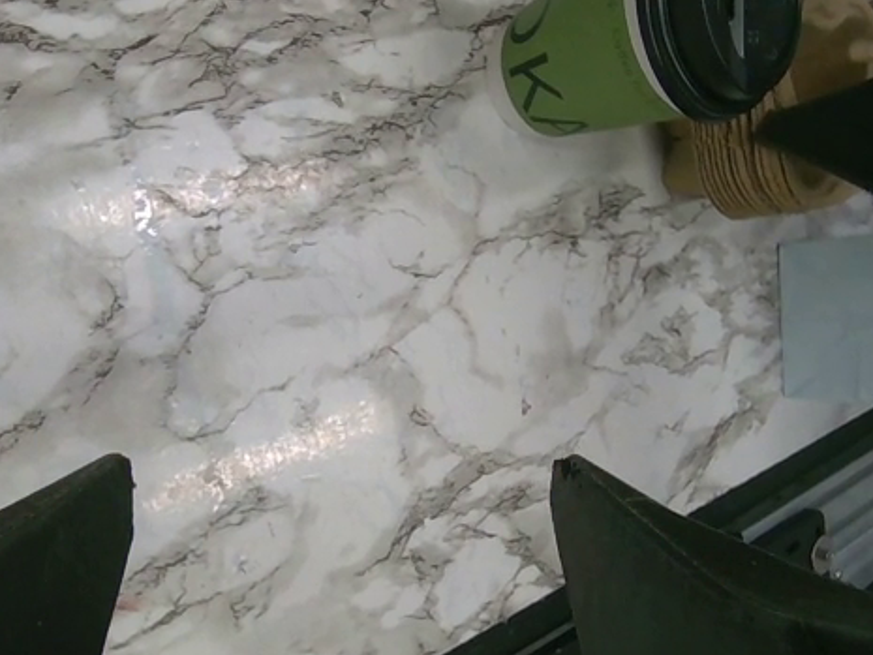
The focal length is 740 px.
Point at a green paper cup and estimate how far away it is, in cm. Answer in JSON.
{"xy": [671, 25], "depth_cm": 27.4}
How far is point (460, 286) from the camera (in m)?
0.37
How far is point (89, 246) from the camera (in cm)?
27.5
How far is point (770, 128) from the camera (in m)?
0.36
